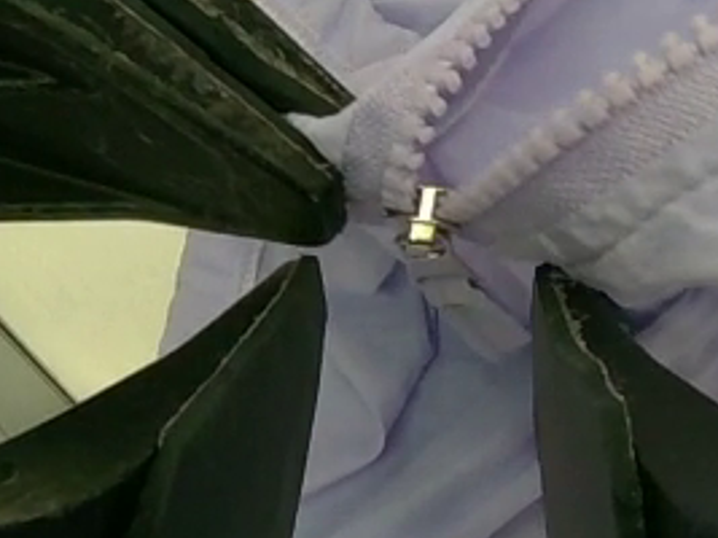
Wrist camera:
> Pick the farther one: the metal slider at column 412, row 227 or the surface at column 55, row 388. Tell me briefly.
The surface at column 55, row 388 is more distant.
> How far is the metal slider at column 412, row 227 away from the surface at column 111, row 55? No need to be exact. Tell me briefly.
About 4 cm apart.
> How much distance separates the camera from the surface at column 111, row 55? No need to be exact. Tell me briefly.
Close to 12 cm.
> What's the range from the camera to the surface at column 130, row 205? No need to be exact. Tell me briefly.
Roughly 14 cm.
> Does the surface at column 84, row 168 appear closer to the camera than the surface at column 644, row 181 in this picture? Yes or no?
no
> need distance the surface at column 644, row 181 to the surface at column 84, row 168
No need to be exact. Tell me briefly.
Just about 8 cm.
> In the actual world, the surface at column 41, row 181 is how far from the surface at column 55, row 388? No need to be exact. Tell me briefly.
It's about 19 cm.
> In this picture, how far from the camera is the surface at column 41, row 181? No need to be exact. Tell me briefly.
The surface at column 41, row 181 sits about 15 cm away.
